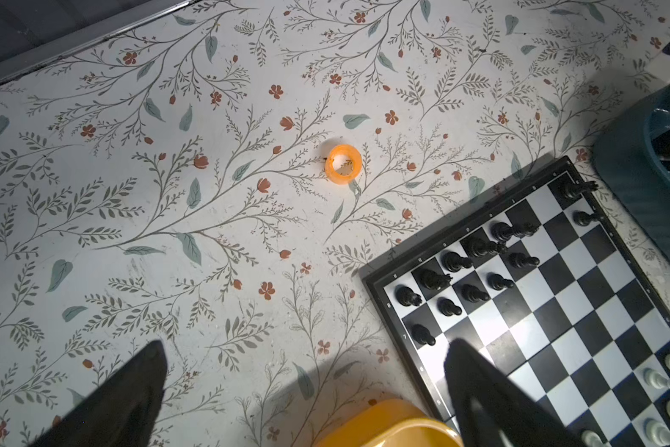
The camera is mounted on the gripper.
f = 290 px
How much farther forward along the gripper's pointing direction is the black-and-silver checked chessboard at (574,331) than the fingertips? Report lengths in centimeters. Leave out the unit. 14.0
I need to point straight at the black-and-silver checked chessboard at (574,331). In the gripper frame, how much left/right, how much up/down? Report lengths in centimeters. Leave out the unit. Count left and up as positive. -28.3, -16.7
